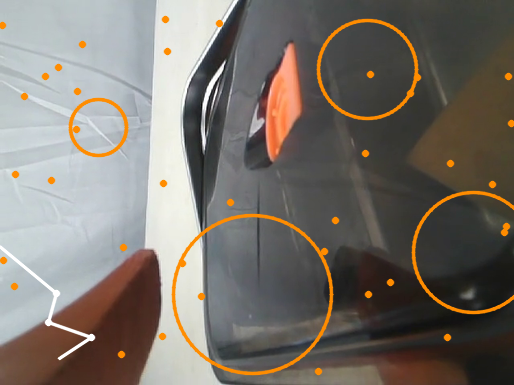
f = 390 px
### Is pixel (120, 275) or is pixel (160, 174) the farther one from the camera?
pixel (160, 174)

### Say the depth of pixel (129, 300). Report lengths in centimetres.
It's 9.3 cm away.

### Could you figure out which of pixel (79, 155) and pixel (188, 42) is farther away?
Pixel (79, 155) is deeper.

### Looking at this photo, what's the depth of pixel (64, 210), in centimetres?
About 60.8 cm from the camera.

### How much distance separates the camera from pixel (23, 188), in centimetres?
Maybe 56.6 cm.

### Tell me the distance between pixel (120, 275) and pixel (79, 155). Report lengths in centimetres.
My estimate is 54.2 cm.

